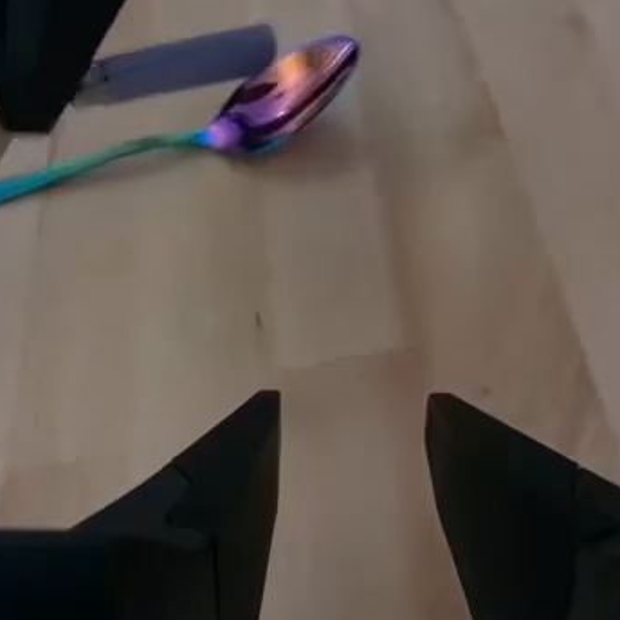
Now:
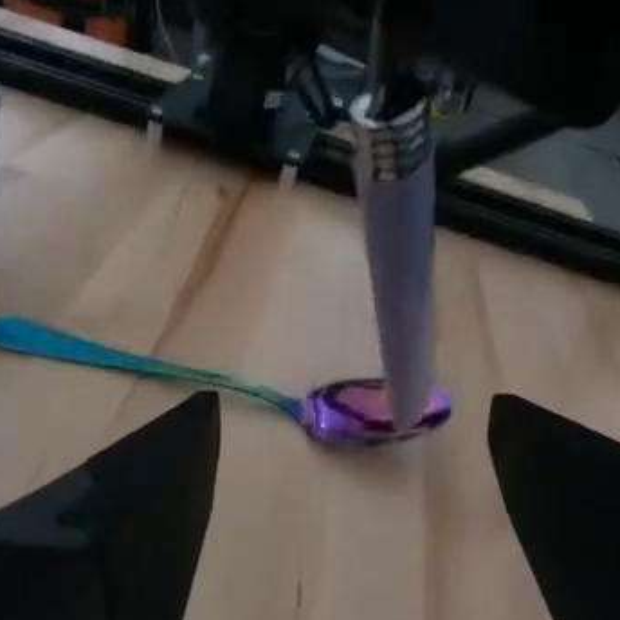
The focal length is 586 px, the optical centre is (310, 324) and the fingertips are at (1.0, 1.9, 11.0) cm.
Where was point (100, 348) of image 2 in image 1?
[1, 185]
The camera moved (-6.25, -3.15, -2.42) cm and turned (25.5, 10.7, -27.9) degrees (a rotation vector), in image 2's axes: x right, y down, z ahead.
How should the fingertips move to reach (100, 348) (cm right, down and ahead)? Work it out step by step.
In image 1: (1, 185)
Lens distortion: small
Corrected for the turn = (1, 185) rotated by (-25.5, -10.7, 27.9) degrees = (-79, 276)
Disparity in x = -79 - 100 = -179 px
Pixels from centre = -79 - 310 = -389 px
Depth = (focal length · move right - pixels from centre · move ahead) / disparity = (586 · (-6.25) - (-389) · (-2.42)) / (-179) = (-3662.5 - 941.38) / (-179) = -4603.88 / (-179) = 25.7 cm
Right of the camera = (x - centre x) · depth / focal length = (100 - 310) · 25.7 / 586 = -9.2 cm
Down from the camera = (y - centre y) · depth / focal length = (348 - 324) · 25.7 / 586 = 1.1 cm
From the fingertips = (right, down, depth) - fingertips = (-9.2, 1.1, 25.7) - (1.0, 1.9, 11.0) = (-10.2, -0.8, 14.7) cm
Between the fingers? no
